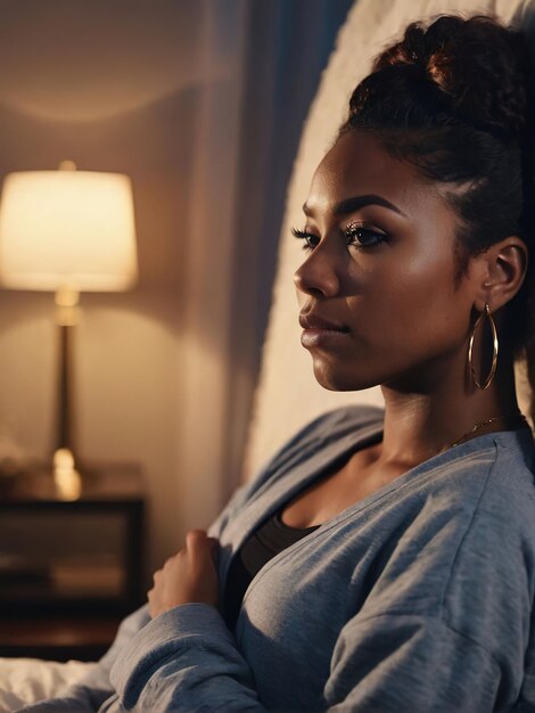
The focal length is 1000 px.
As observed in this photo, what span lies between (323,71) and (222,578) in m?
1.19

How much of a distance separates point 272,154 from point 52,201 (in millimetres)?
556

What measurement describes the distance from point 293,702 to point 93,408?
204 centimetres

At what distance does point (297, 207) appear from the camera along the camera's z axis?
2.01 meters

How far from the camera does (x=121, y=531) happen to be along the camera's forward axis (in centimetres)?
300

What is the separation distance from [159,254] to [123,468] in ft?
2.03

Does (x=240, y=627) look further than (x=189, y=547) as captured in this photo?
No

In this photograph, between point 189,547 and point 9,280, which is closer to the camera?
point 189,547

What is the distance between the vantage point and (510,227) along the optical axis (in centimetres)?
95

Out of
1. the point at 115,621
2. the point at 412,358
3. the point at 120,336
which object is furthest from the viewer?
the point at 120,336

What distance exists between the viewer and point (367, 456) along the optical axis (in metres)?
1.18

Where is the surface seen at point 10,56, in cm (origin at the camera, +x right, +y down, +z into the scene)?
(-71, -83, 276)

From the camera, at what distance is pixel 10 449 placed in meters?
2.87

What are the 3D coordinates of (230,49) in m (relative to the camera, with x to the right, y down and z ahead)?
(-0.10, -0.83, 2.69)

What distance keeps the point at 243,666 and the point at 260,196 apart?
179 centimetres

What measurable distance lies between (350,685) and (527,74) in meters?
0.62

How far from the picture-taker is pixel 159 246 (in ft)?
9.37

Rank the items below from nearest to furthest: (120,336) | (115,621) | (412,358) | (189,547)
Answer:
(412,358)
(189,547)
(115,621)
(120,336)

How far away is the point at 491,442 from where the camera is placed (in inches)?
36.1

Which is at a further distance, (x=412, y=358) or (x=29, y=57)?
(x=29, y=57)

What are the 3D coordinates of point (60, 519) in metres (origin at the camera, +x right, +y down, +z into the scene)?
(-0.59, 0.47, 2.85)

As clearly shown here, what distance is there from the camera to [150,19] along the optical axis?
2.80 metres

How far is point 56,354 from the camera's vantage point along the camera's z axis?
2.84 m
